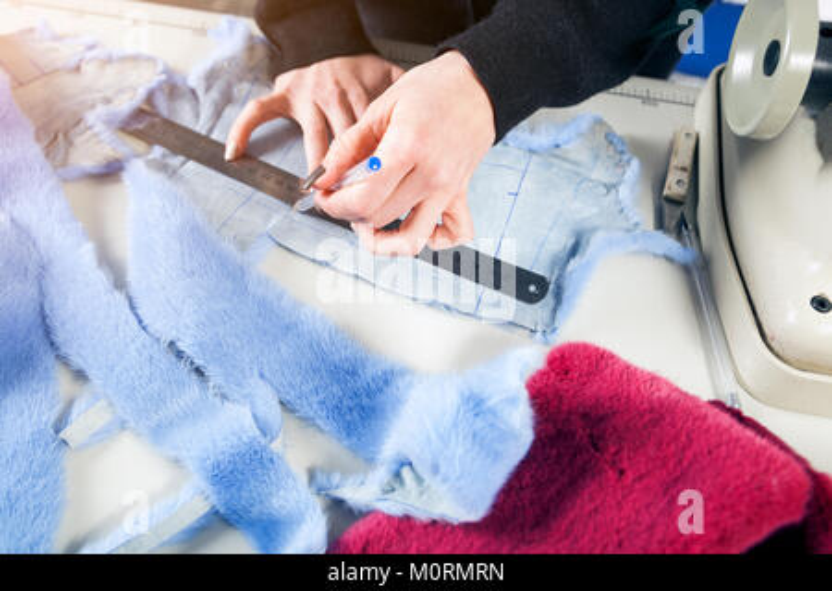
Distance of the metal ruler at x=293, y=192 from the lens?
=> Estimated at 0.573 meters.
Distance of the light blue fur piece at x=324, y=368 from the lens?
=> Estimated at 0.492 meters.
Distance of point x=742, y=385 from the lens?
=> Estimated at 0.496 meters.
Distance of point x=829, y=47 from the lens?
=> Estimated at 0.481 meters.
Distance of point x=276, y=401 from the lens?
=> Estimated at 0.482 meters.
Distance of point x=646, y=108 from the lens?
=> Estimated at 0.660 meters.
